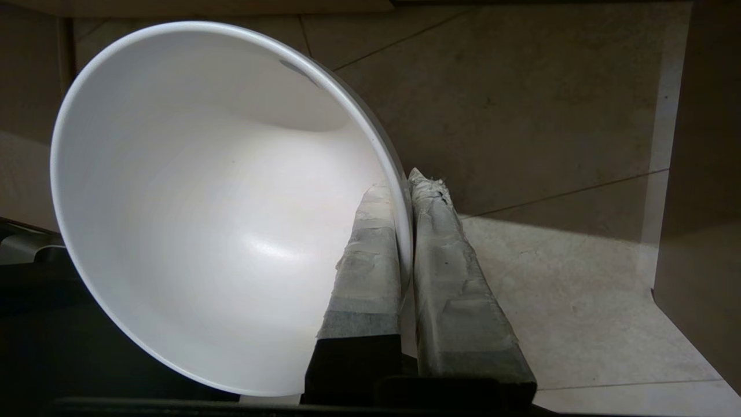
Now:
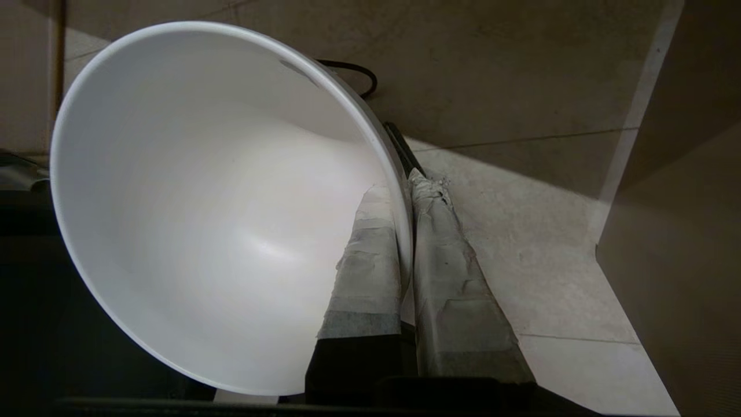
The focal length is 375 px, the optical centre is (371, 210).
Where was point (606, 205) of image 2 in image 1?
[652, 247]
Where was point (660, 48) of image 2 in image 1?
[668, 95]
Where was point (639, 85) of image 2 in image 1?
[655, 130]
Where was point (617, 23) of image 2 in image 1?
[621, 78]
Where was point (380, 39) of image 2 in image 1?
[392, 123]
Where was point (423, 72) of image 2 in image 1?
[441, 148]
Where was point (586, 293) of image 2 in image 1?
[650, 336]
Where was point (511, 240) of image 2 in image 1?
[561, 294]
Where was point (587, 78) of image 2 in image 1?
[603, 131]
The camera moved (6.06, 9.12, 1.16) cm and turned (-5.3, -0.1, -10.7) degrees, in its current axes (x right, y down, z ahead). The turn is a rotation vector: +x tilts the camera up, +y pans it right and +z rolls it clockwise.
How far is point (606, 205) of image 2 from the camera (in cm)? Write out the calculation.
Same point in image 1: (652, 247)
Lens distortion: small
Corrected for the turn = (652, 247) rotated by (5.3, 0.1, 10.7) degrees = (641, 263)
Disparity in y = 263 - 205 = 58 px
Pixels from centre = 263 - 210 = 53 px
Depth = (focal length * move down - pixels from centre * move ahead) / disparity = (375 * 9.12 - 53 * 1.16) / 58 = (3420 - 61.48) / 58 = 3358.52 / 58 = 57.9 cm
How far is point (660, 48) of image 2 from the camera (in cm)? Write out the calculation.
Same point in image 1: (668, 95)
Lens distortion: small
Corrected for the turn = (668, 95) rotated by (5.3, 0.1, 10.7) degrees = (697, 116)
Disparity in y = 116 - 48 = 68 px
Pixels from centre = 116 - 210 = -94 px
Depth = (focal length * move down - pixels from centre * move ahead) / disparity = (375 * 9.12 - (-94) * 1.16) / 68 = (3420 - (-109.04)) / 68 = 3529.04 / 68 = 51.9 cm
